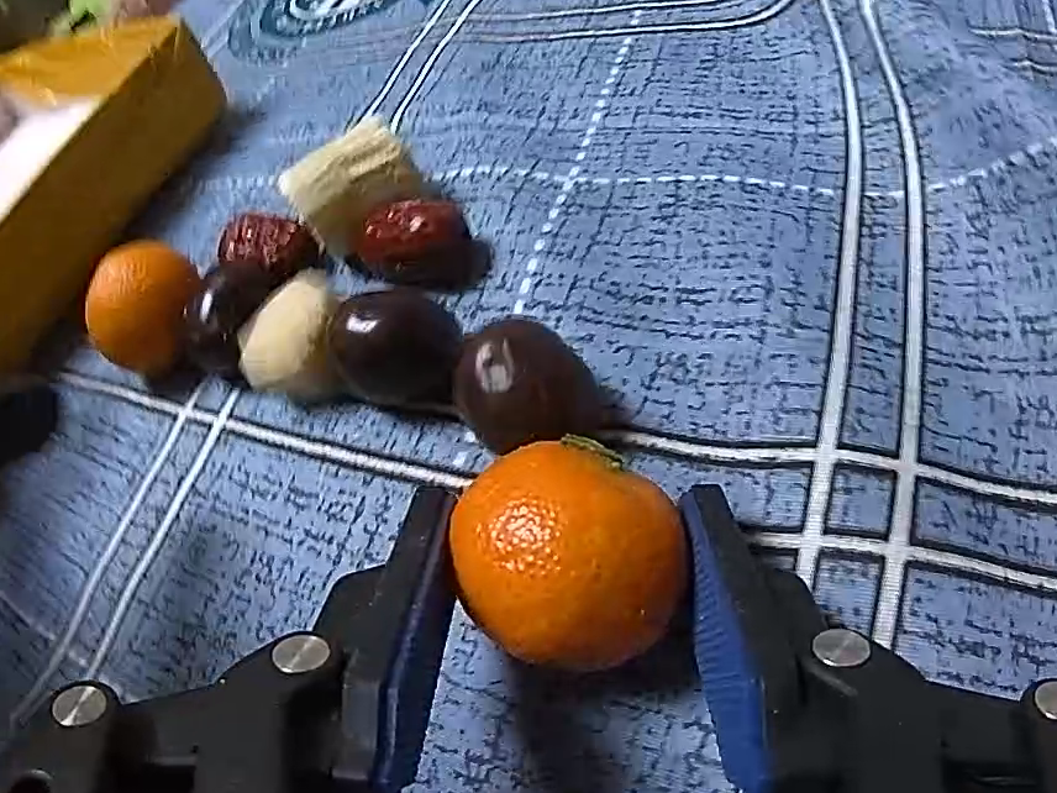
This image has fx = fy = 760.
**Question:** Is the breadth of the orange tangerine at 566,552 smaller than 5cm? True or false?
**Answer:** True

